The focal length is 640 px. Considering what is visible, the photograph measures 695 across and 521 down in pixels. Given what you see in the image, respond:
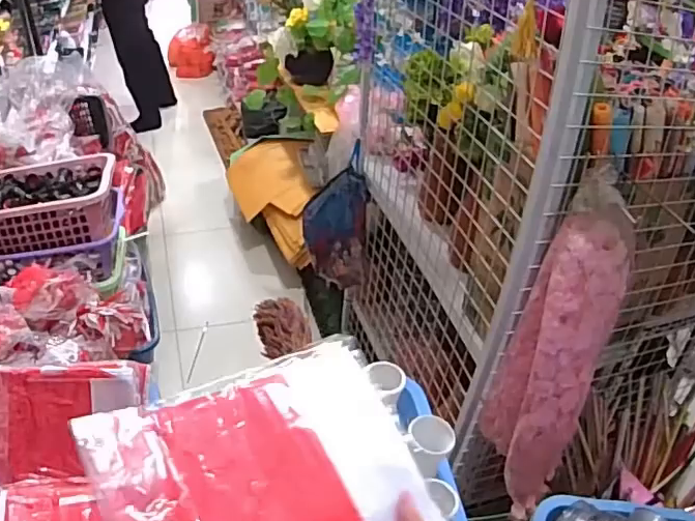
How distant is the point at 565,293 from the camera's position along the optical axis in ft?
3.077

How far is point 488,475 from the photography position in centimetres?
139.4

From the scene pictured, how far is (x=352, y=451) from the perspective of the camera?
46.8cm

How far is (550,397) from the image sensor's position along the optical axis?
3.329 ft

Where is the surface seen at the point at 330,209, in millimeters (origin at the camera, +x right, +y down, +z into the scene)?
(-48, -148, 1848)

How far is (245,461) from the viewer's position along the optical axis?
453mm

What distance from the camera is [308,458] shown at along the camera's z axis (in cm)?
46.2

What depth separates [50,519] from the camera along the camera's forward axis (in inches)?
31.40

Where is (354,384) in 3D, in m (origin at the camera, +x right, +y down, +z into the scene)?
(0.007, 0.100, 0.508)

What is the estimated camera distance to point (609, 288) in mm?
942

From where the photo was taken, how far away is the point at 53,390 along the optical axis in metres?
0.881
